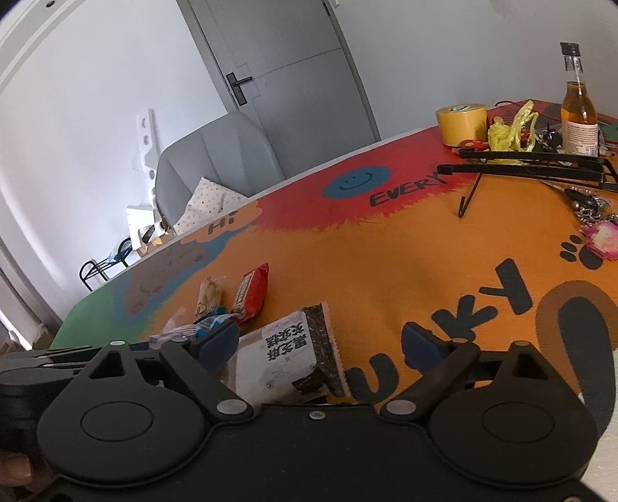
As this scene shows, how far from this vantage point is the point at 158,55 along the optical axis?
51.43 inches

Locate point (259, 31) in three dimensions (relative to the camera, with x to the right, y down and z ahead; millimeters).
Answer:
(-360, -1397, 1383)

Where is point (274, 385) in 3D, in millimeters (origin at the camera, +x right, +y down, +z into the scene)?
(-22, 68, 139)

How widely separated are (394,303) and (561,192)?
0.686ft

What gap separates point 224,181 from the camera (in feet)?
3.344

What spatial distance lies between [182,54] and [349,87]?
1.128m

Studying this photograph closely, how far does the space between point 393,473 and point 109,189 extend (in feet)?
7.470

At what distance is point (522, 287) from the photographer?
6.08 inches

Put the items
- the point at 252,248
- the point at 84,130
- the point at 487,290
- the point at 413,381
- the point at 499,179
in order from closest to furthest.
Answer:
the point at 413,381
the point at 487,290
the point at 499,179
the point at 252,248
the point at 84,130

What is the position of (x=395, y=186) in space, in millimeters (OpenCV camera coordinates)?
(93, -80, 327)

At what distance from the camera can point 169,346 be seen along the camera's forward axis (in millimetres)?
81

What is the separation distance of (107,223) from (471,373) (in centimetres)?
237.8

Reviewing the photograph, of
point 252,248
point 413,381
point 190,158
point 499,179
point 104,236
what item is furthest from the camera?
point 104,236

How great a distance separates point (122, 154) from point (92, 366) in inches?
82.64

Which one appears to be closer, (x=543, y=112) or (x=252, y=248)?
(x=252, y=248)

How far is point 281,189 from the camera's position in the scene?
1.522 ft

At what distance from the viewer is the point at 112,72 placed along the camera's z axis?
1262 millimetres

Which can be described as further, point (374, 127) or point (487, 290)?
point (374, 127)

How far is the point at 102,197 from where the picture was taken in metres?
1.666

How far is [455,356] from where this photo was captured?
7.7 cm

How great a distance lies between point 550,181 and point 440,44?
2.867ft

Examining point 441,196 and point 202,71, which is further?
point 202,71

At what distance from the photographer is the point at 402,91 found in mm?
1226
